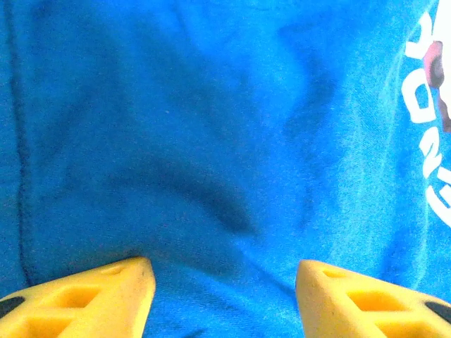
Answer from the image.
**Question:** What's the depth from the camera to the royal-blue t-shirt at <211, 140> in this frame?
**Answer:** 9.5 centimeters

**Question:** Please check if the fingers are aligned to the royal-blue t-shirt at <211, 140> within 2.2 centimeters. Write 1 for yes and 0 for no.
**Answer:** 0

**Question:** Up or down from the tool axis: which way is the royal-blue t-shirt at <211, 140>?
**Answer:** up

